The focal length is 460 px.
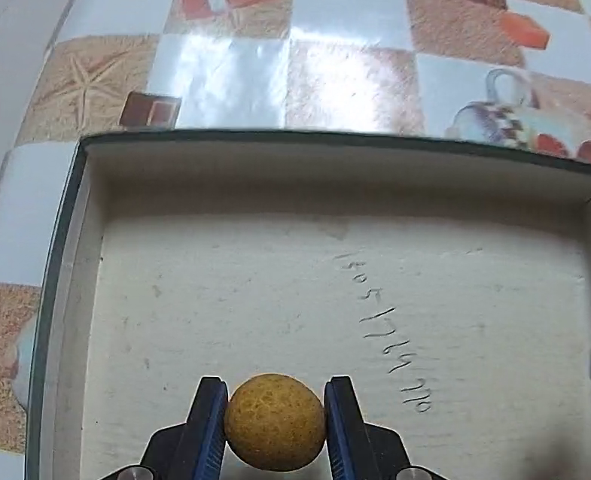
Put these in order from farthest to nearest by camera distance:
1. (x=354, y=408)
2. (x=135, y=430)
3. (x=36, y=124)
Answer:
(x=36, y=124) > (x=135, y=430) > (x=354, y=408)

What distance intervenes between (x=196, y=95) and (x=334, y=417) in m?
0.152

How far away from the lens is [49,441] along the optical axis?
0.397ft

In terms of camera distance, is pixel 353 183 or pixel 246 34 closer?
pixel 353 183

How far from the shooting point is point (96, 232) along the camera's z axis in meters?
0.164

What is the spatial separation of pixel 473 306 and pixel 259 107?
12.1cm

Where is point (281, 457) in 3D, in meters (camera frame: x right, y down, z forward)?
(-0.003, 0.051, 0.101)

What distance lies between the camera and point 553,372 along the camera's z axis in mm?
154

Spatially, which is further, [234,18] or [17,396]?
[234,18]

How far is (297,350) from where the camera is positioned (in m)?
0.155

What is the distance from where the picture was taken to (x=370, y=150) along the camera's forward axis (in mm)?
159

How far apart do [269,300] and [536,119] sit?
155mm

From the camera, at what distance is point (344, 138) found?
0.154 meters

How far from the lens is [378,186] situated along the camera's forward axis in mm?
177

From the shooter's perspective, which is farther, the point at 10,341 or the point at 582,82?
the point at 582,82

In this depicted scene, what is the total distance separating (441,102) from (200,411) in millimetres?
170

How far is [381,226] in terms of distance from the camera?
0.172 metres

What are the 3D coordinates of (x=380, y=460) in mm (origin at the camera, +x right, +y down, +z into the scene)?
(18, 44, 86)

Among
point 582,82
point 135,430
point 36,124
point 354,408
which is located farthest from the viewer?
point 582,82

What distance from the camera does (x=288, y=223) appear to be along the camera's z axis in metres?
0.172

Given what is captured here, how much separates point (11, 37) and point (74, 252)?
1.165 meters

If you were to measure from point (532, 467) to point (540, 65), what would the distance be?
197 millimetres

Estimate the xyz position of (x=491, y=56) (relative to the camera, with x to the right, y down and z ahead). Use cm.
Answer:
(10.3, -9.7, 21.4)
